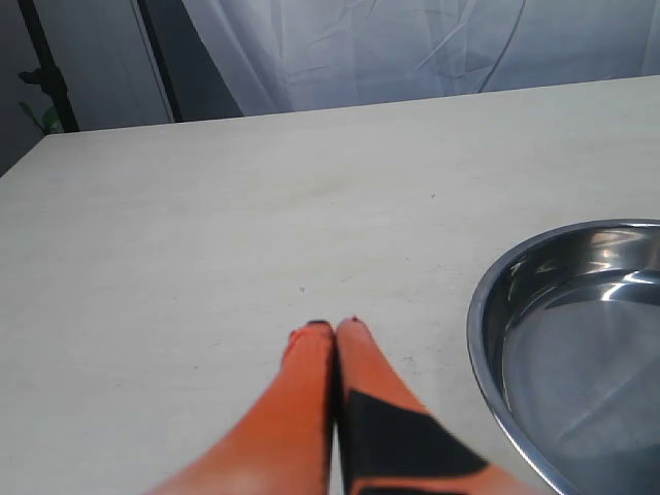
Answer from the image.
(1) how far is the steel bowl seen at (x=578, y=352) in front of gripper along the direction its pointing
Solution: 178 millimetres or so.
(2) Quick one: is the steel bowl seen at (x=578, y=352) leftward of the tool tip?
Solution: No.
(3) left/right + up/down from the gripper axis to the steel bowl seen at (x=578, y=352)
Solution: Move the gripper 158 millimetres right and 120 millimetres down.
